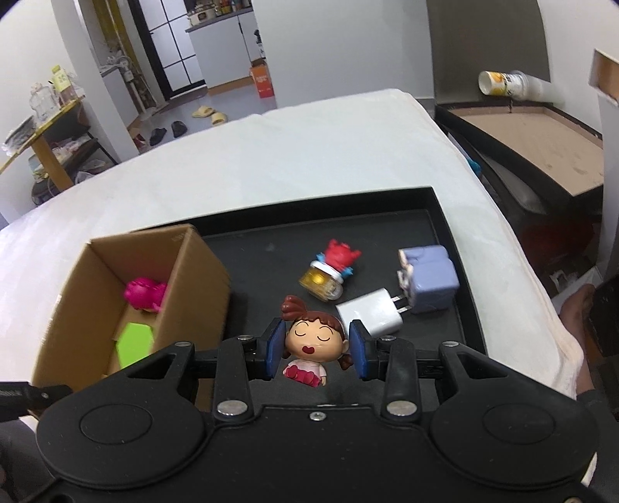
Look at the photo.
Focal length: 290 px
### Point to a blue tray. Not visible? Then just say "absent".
absent

### I need to know: is the white charger plug over 0.54 m from the camera? Not visible? Then just say "absent".
no

### Say which is more distant from the camera: pixel column 120, row 327 or the paper cup. Not visible? Then just say "absent".
paper cup

### How far off is the red-and-yellow toy from whoever took this picture? Use m. Leave out the unit. Not visible? Then just say "absent".
0.248

